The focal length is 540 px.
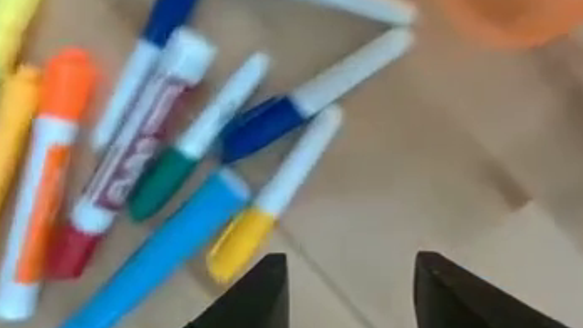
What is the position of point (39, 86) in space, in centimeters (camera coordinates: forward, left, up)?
(23.0, 10.4, 3.2)

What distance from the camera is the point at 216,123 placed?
224 mm

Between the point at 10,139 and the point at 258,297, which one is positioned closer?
the point at 258,297

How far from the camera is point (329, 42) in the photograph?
0.220m

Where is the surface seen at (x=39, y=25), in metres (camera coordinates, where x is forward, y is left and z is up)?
(0.239, 0.108, 0.059)

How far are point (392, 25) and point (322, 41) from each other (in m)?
0.028

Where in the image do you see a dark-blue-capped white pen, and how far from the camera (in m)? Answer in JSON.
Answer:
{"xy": [317, 91], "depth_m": 0.218}

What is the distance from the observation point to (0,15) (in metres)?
0.226

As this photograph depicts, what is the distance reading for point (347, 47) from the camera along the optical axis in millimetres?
220

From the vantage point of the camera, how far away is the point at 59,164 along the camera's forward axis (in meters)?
0.231

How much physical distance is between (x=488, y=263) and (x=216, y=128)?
124mm

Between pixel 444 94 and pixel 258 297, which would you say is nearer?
pixel 258 297

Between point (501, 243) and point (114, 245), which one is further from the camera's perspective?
point (114, 245)

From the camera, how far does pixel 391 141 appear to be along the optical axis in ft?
0.724

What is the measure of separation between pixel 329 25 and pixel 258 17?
29mm

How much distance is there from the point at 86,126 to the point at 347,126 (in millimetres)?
113

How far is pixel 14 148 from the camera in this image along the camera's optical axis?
23.3cm

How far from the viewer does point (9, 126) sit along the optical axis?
0.230 meters

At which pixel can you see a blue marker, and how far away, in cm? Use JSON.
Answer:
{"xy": [143, 293], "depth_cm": 23.2}
